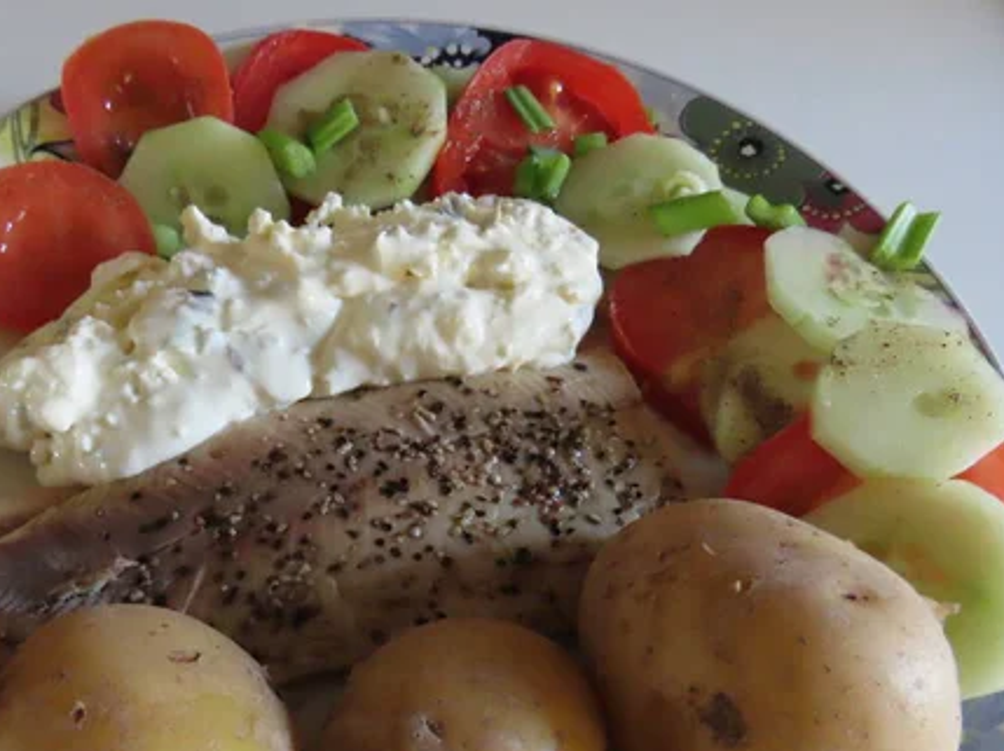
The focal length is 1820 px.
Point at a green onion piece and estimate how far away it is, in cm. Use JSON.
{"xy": [693, 214], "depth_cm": 39.5}
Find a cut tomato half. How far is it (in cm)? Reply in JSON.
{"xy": [509, 134], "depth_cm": 41.9}
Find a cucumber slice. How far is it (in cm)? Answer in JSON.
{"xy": [958, 569], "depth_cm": 33.2}
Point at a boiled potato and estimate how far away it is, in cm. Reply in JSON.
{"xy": [771, 684], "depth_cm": 28.9}
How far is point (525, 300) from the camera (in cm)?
37.1
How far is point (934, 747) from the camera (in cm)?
29.2
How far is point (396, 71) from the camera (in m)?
0.413
